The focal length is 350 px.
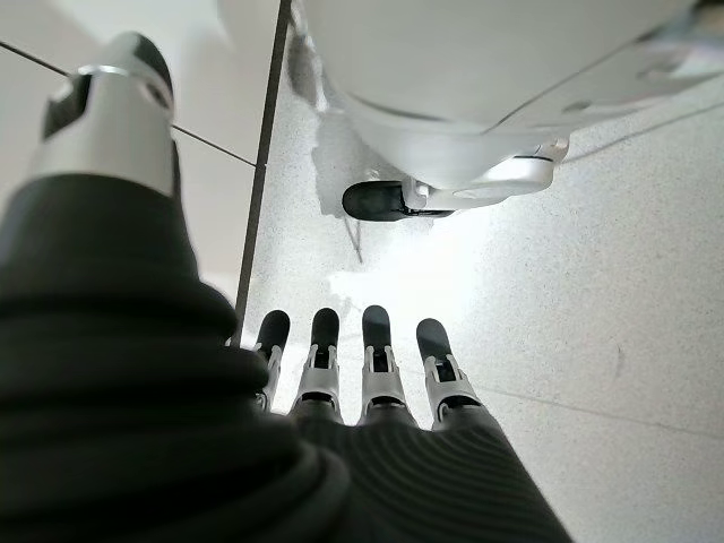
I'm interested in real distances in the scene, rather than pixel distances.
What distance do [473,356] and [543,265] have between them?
187 mm

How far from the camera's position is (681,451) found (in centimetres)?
56.9

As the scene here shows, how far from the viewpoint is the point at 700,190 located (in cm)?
55.7

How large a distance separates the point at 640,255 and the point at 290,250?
55.4 centimetres

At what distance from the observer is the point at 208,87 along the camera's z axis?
1.276 ft

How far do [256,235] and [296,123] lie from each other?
19.9cm

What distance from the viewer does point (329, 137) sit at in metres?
0.587

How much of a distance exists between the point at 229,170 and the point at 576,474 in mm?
703

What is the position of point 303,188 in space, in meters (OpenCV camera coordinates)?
(-0.059, -0.107, 0.594)

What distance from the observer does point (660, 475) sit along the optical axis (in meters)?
0.572

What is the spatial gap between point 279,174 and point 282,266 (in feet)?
0.508

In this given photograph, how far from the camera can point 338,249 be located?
0.592 m

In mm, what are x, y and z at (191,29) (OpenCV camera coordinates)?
(-140, -212, 345)

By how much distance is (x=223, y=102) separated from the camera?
16.58 inches

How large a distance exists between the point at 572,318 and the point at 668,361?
0.153 m

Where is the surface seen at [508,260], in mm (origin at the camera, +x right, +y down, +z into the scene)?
(278, 15, 588)

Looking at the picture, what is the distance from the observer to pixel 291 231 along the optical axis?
597 millimetres

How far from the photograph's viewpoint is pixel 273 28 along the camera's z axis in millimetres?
516
